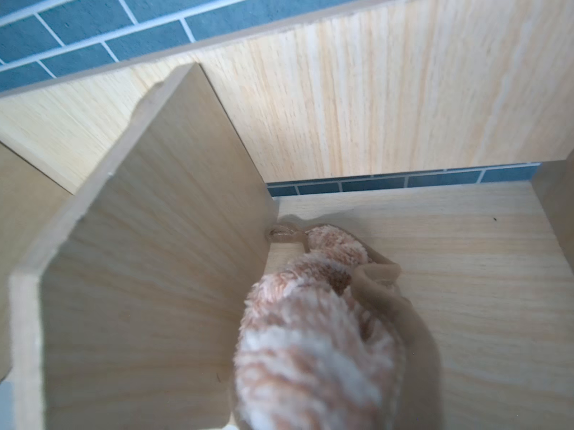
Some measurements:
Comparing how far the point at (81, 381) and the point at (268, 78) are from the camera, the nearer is the point at (81, 381).
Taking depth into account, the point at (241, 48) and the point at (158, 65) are 4.3 cm apart.
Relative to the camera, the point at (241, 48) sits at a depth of 11.3 cm.
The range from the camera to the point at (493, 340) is 10.7 cm.
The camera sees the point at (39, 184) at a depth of 20.0 cm.
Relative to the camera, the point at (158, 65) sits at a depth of 12.4 cm.
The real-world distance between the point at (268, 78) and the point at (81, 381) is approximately 12.6 cm.
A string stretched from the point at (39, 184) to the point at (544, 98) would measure 32.5 cm.
